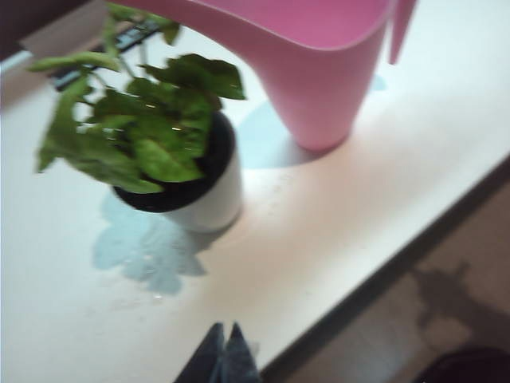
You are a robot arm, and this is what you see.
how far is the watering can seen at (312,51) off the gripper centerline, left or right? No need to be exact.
Approximately 5 cm to the right.
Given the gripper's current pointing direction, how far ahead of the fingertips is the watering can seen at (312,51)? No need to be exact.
25 cm more.
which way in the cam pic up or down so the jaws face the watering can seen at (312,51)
Go up.
